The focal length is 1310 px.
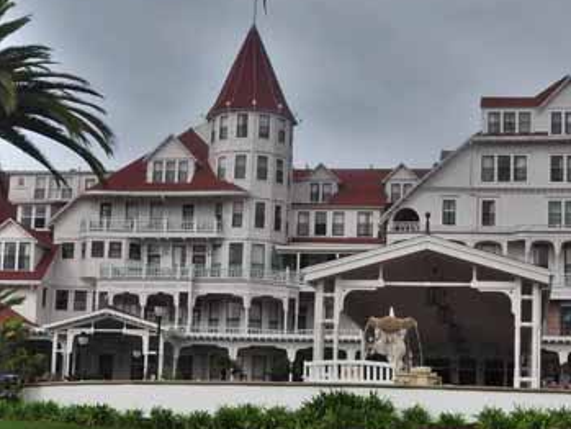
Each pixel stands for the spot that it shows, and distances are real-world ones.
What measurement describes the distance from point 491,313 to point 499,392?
18587 millimetres

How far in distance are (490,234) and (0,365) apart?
132 ft

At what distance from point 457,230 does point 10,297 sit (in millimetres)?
27432

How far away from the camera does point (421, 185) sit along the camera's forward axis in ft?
256

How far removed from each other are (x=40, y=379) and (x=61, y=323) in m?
21.8

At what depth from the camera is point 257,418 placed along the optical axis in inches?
1206

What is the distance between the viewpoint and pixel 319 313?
4092cm

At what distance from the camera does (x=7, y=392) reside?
38610mm

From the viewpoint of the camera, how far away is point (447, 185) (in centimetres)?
7757

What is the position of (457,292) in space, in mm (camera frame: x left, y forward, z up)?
(-5933, 45187, -2689)

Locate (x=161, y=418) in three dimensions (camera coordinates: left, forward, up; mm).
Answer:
(2947, 31678, -4850)

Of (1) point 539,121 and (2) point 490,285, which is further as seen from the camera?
(1) point 539,121

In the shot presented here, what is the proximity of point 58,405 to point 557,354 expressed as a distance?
46032 mm

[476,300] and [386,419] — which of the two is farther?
[476,300]

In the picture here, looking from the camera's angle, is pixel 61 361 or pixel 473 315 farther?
pixel 61 361

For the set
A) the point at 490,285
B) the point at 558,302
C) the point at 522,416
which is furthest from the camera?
the point at 558,302

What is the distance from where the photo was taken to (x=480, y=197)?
7695cm

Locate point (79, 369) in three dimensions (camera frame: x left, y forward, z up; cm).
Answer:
(1228, 7983, -924)

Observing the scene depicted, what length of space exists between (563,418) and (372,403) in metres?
4.48

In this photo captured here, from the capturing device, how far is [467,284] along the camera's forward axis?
40096 millimetres

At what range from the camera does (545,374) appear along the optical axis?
7580cm

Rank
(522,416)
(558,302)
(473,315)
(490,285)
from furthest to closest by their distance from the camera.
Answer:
(558,302), (473,315), (490,285), (522,416)

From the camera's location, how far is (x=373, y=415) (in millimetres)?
30420
